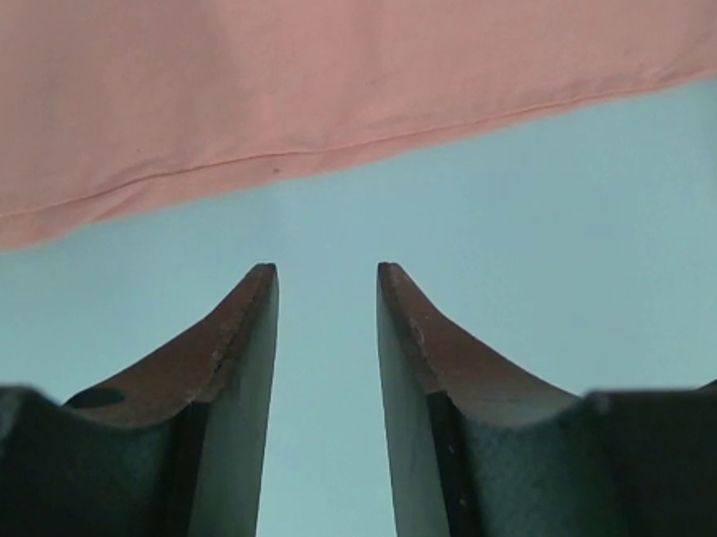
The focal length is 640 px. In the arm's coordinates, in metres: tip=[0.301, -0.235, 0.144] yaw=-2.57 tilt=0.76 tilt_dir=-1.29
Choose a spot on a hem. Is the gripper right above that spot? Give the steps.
Hem: pixel (294, 158)
Going straight down, the gripper lands at: (248, 197)
Offset right in the picture ≈ 0.020 m
Offset up in the picture ≈ 0.017 m
Picture right, in the arm's axes = (cos(yaw), sin(yaw)) = (cos(-2.57), sin(-2.57)) = (-0.841, -0.541)
Picture up, in the arm's axes = (-sin(yaw), cos(yaw)) = (0.541, -0.841)
Move = offset right * picture right + offset up * picture up = 0.020 * (-0.841, -0.541) + 0.017 * (0.541, -0.841) = (-0.008, -0.025) m
Target = tip + move = (0.301, -0.235) + (-0.008, -0.025) = (0.293, -0.260) m
Distance to move = sqrt((-0.008)^2 + (-0.025)^2) = 0.026 m
Lined up (within 0.02 m)? 0.026 >= 0.02, so no
